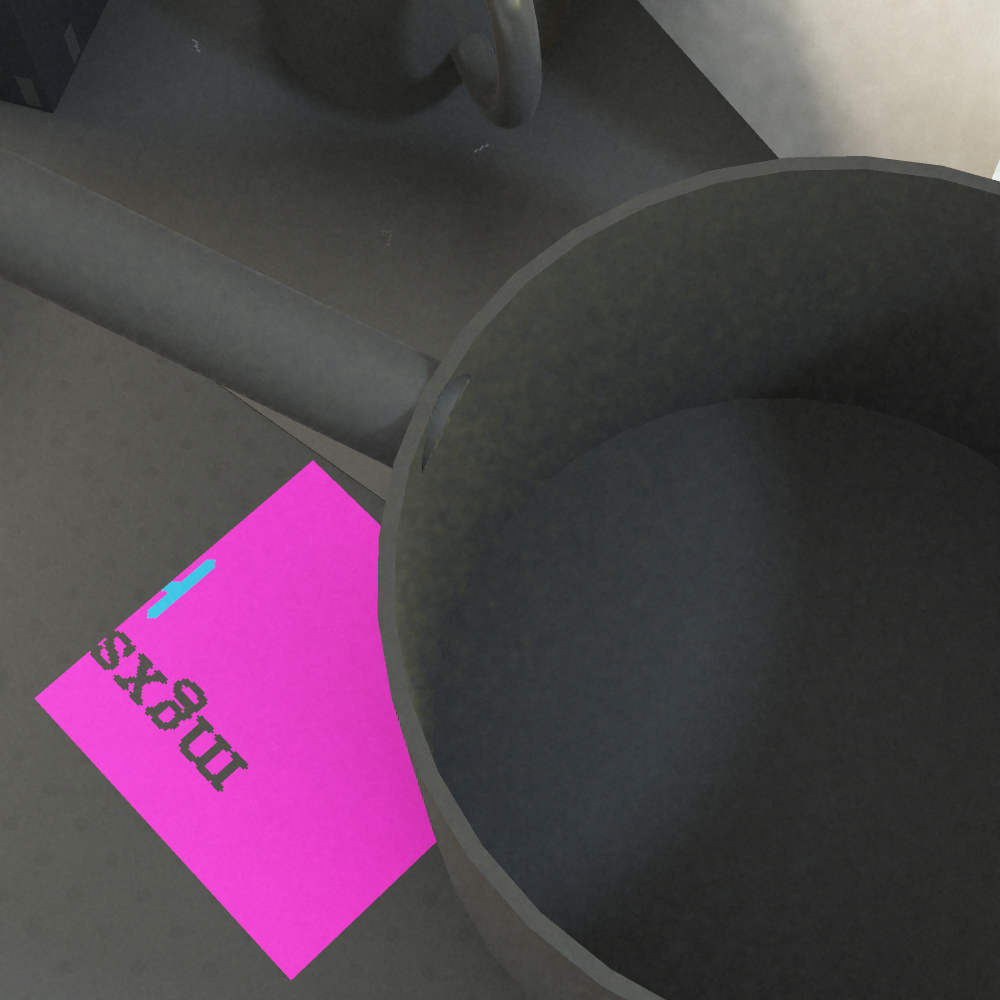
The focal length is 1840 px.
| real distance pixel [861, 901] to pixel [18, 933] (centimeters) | 18 |
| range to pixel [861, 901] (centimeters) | 39 |
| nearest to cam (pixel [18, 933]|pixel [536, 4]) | pixel [18, 933] |
